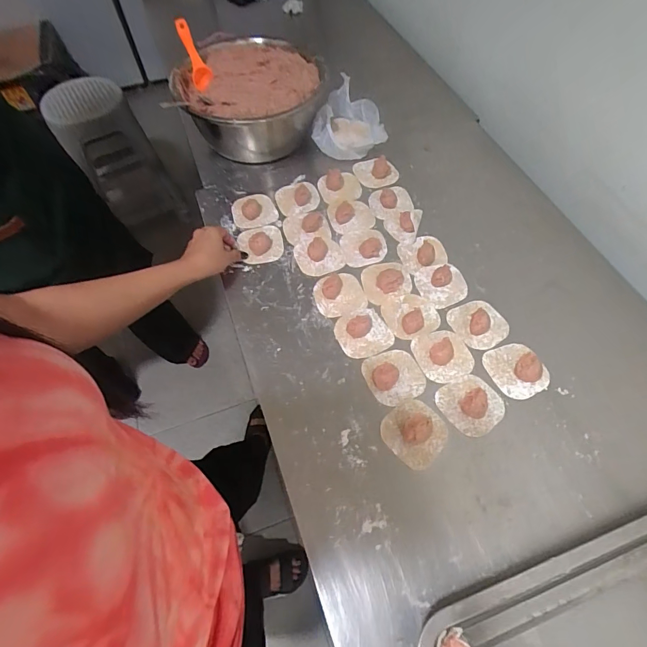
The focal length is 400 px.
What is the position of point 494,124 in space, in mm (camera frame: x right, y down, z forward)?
(451, -524, 1051)

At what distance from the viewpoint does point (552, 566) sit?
401 millimetres

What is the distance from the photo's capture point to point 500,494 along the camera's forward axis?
48.2 cm

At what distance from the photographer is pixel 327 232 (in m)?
0.690

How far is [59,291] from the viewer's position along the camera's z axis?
1.414 feet

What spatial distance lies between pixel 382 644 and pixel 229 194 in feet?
2.340

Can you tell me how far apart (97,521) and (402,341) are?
461 millimetres

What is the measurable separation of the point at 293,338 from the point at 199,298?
3.062ft

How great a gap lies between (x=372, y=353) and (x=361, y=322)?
47 mm

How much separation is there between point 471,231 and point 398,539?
49.6 centimetres

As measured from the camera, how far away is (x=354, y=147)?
2.513 ft

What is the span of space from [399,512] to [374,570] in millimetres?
68

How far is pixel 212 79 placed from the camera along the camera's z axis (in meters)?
0.803

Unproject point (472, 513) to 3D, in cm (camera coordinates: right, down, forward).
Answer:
(17.7, 22.5, 47.3)

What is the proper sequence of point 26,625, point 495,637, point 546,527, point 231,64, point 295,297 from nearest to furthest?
point 26,625, point 495,637, point 546,527, point 295,297, point 231,64

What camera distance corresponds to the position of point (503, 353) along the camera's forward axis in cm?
57.5

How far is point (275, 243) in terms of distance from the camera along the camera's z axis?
0.690m

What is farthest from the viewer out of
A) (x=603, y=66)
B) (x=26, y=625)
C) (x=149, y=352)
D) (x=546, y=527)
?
(x=149, y=352)

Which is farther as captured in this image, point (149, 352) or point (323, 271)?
point (149, 352)

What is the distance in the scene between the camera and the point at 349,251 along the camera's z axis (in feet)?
2.208

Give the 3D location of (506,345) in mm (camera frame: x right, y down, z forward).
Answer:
(266, 32, 580)

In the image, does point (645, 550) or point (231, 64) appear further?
point (231, 64)
